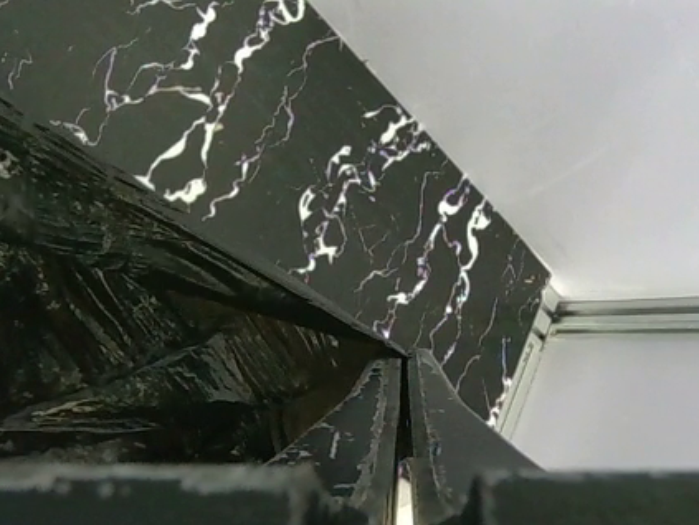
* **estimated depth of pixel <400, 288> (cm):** 55
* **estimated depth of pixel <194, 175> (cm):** 45
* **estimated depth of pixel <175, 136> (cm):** 44
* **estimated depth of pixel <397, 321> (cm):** 54
